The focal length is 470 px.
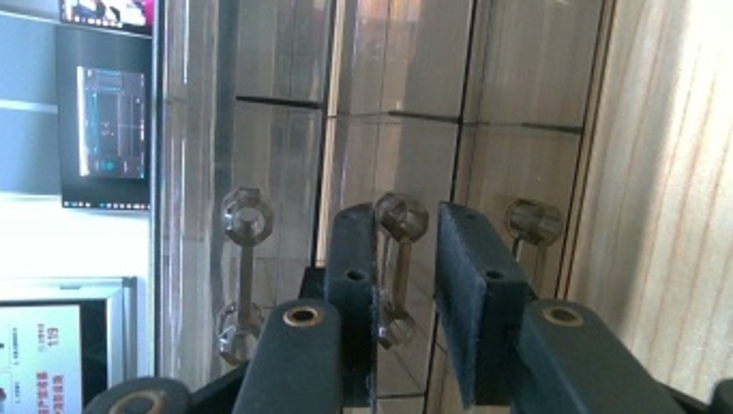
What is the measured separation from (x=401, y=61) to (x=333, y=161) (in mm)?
27

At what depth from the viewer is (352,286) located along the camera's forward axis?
72 mm

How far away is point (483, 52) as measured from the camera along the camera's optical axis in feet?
0.35

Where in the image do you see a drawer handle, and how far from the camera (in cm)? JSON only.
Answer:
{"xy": [395, 271], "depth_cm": 9.4}

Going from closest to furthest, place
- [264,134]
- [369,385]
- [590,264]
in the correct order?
[369,385], [264,134], [590,264]

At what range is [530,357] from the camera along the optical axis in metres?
0.07

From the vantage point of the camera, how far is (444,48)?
0.346 feet

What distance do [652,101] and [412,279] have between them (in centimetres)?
6.9

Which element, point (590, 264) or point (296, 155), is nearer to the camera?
point (296, 155)

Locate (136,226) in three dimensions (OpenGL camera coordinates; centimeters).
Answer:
(-78.3, -6.6, -156.2)

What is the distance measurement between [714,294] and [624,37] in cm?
6.4

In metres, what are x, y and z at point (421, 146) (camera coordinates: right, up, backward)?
(0.013, 0.014, -0.108)

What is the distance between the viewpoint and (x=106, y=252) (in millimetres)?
1404

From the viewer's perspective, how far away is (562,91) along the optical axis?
0.380 ft

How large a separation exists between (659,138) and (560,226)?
2.9 centimetres

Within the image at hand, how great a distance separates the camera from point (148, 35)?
157.4 cm

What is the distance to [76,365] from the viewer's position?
1261 mm

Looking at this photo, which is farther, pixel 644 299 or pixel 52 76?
pixel 52 76
